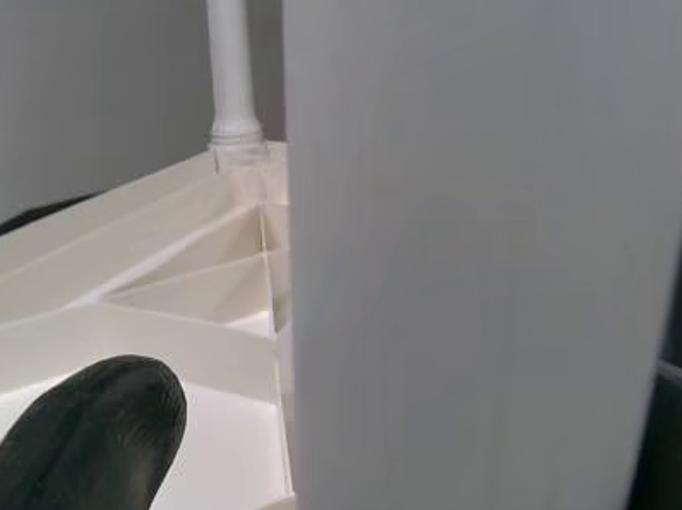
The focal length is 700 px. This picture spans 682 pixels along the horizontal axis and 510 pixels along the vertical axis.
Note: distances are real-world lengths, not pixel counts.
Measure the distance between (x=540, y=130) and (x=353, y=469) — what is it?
35 mm

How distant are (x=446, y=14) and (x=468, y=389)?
31mm

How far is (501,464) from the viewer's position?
0.205ft

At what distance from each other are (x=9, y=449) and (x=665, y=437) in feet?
0.213

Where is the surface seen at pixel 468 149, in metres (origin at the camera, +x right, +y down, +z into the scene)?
(0.010, -0.008, 0.058)

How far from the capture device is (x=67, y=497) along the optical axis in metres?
0.061

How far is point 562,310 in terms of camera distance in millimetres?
61

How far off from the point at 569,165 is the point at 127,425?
0.175 ft

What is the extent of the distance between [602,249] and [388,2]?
27 millimetres

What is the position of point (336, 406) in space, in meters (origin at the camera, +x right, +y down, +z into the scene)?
(0.000, 0.015, 0.066)

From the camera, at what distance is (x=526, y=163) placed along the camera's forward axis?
58mm

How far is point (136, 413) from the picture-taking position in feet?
0.259

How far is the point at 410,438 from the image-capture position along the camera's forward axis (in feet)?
0.206

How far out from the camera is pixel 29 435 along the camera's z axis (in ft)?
0.221

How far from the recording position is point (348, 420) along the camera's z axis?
0.214 ft

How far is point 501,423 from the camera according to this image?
62mm

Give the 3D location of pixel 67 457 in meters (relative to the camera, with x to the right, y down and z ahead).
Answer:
(-0.027, 0.020, 0.065)

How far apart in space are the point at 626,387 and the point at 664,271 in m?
0.011
